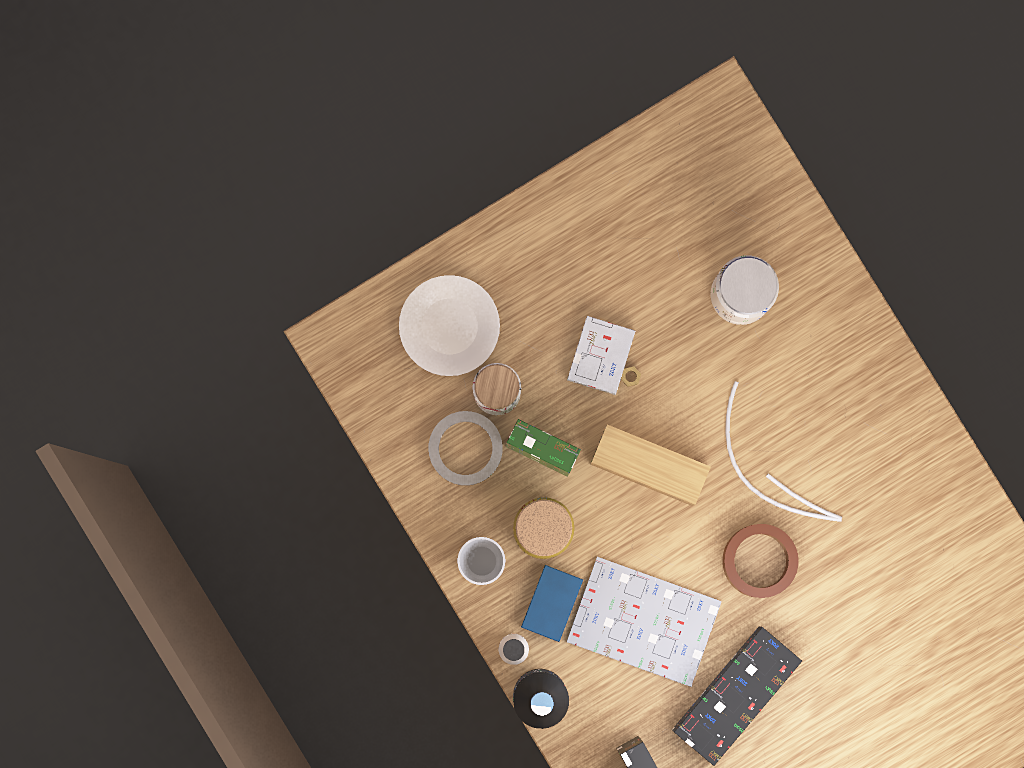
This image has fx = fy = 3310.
the jar at column 497, row 389–the box at column 542, row 447 distance	0.11 m
pixel column 919, row 572–pixel column 604, row 363 distance	0.53 m
pixel column 651, row 439–pixel column 672, row 563 distance	0.18 m
